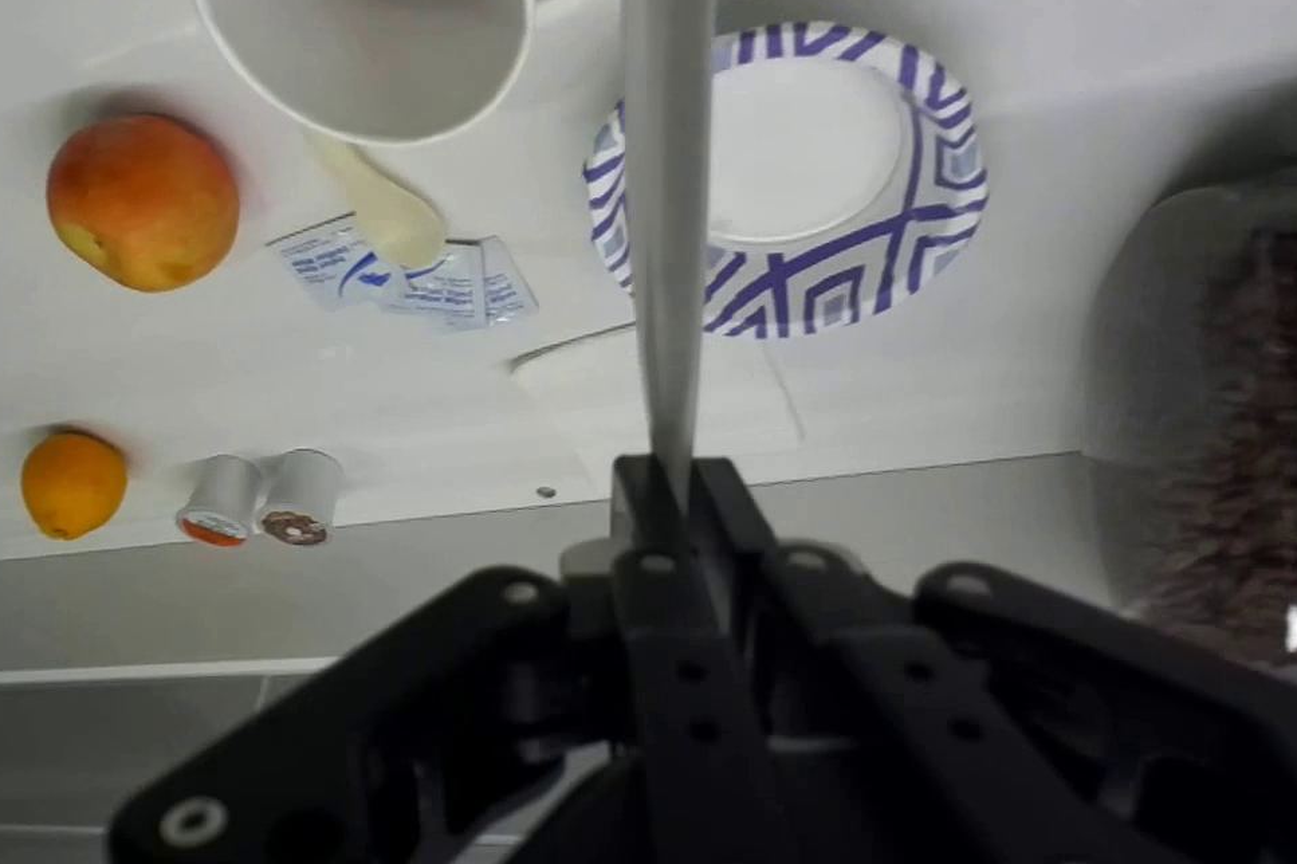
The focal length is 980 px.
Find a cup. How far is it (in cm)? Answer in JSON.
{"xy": [368, 34], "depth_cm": 30.4}
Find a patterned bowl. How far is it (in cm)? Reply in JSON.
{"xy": [944, 173], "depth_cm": 37.7}
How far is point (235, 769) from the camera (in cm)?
9.1
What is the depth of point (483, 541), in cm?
64.9
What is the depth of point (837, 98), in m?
0.382
